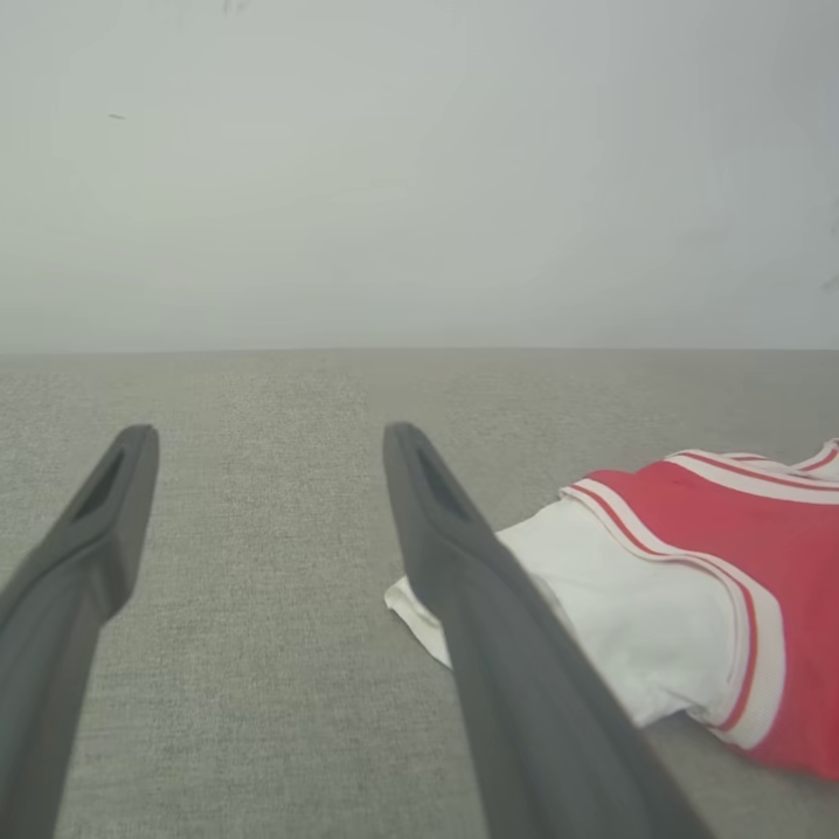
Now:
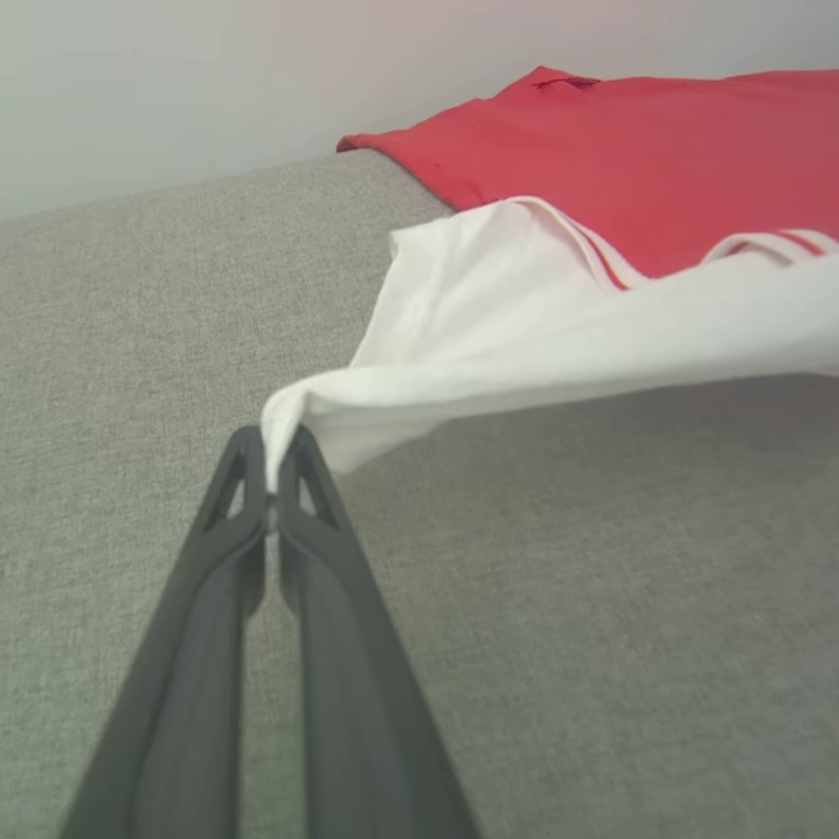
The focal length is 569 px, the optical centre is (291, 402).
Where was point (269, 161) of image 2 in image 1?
[189, 345]
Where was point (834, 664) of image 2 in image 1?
[376, 705]
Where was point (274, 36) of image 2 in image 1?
[202, 260]
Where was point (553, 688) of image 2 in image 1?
[193, 696]
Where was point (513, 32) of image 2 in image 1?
[381, 283]
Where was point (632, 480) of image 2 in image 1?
[299, 582]
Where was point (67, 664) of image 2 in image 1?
out of view
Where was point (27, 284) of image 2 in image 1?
out of view
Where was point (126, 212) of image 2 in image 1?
[51, 365]
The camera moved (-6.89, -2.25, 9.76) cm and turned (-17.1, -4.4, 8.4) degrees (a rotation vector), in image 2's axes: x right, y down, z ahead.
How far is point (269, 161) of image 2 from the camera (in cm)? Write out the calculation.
Match in image 1: (189, 345)
Lens distortion: small
Corrected for the turn = (189, 345) rotated by (17.1, 4.4, -8.4) degrees = (207, 179)
Disparity in x = 207 - 269 = -62 px
Pixels from centre = 207 - 291 = -84 px
Depth = (focal length · move right - pixels from centre · move ahead) / disparity = (569 · (-6.89) - (-84) · 9.76) / (-62) = (-3920.41 - (-819.84)) / (-62) = -3100.57 / (-62) = 50.0 cm
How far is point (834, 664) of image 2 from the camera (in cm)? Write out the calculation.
Match in image 1: (376, 705)
Lens distortion: too large to triangulate
Depth by eye ≈ 12.5 cm
